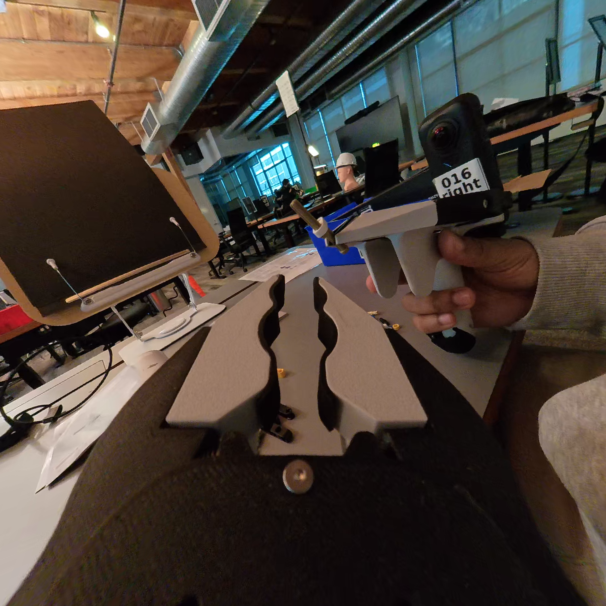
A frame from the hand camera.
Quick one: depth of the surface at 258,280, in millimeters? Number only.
725

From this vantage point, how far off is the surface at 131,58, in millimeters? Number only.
3529

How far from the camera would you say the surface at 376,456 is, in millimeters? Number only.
57

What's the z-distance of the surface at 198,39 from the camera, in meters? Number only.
2.787

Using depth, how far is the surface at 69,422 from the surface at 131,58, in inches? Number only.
204.4

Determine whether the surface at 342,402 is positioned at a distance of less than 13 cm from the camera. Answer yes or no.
Yes

